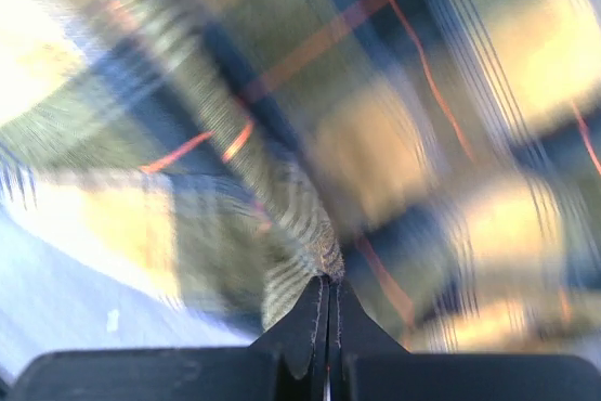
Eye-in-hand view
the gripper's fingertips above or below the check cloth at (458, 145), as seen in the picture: below
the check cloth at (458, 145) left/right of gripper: right
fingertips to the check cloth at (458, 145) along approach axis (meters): 0.101
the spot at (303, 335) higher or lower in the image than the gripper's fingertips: lower
